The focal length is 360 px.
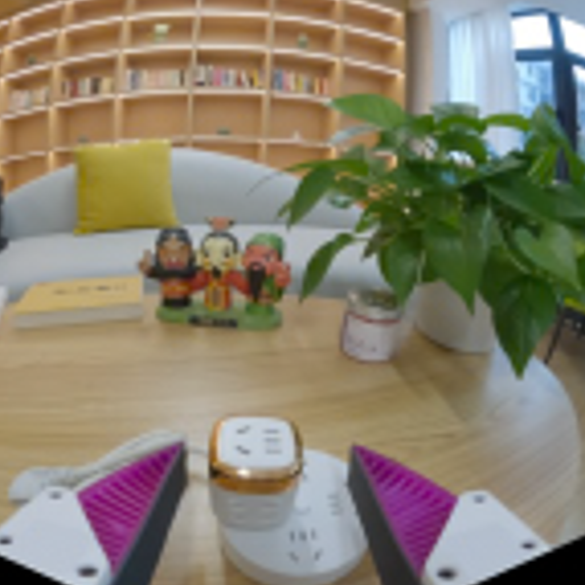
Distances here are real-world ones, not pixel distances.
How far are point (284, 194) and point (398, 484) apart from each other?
1389 mm

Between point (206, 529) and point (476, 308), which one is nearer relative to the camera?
point (206, 529)

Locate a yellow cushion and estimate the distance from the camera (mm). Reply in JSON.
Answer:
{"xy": [124, 186], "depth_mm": 1188}

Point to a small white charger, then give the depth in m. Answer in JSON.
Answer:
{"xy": [255, 460], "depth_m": 0.150}

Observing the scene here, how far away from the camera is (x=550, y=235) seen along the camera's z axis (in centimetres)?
21.9

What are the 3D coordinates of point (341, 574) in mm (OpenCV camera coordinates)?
(32, 164, 159)

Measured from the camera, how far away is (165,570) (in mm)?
156

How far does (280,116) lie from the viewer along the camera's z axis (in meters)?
2.606

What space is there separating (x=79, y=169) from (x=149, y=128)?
5.010ft

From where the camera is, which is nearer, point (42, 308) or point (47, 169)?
point (42, 308)

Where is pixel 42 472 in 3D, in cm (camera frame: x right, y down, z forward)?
(-16.4, 11.7, 17.0)

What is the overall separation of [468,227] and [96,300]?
474 millimetres

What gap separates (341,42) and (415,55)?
716 mm

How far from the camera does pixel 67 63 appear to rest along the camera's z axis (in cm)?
187.1

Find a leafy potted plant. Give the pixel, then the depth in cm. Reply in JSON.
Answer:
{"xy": [460, 218], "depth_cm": 30.4}

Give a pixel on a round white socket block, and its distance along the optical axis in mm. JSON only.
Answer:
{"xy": [292, 537], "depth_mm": 166}

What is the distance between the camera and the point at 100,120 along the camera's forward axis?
228.8 centimetres

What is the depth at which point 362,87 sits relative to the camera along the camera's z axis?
269.0 cm

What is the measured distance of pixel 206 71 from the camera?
2329 millimetres

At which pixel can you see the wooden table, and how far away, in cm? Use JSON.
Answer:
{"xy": [59, 411], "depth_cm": 27.3}

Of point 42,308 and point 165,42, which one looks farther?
point 165,42

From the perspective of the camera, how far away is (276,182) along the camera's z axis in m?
1.413
